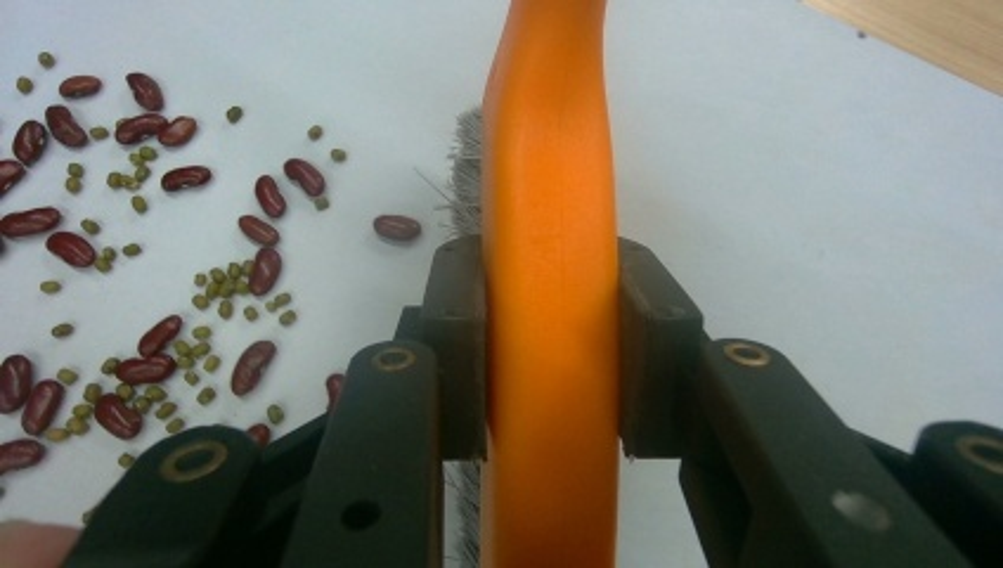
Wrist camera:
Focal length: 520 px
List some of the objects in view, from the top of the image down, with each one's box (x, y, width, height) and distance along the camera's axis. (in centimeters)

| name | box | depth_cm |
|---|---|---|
| red kidney bean | [125, 73, 38, 38] | 18.1 |
| red kidney bean | [45, 104, 45, 45] | 17.5 |
| red kidney bean | [114, 114, 54, 30] | 17.6 |
| red kidney bean | [158, 116, 41, 31] | 18.0 |
| red kidney bean | [12, 121, 35, 45] | 17.2 |
| red kidney bean | [284, 159, 42, 37] | 17.9 |
| red kidney bean | [161, 166, 52, 26] | 17.4 |
| red kidney bean | [255, 175, 31, 43] | 17.5 |
| red kidney bean | [0, 208, 62, 31] | 16.3 |
| red kidney bean | [239, 215, 40, 31] | 17.2 |
| red kidney bean | [374, 215, 47, 26] | 17.7 |
| red kidney bean | [47, 232, 50, 35] | 16.4 |
| red kidney bean | [248, 246, 34, 50] | 16.8 |
| red kidney bean | [137, 315, 45, 42] | 15.9 |
| red kidney bean | [232, 341, 45, 54] | 15.9 |
| red kidney bean | [116, 353, 61, 33] | 15.4 |
| red kidney bean | [21, 379, 45, 56] | 14.9 |
| red kidney bean | [95, 393, 49, 47] | 15.0 |

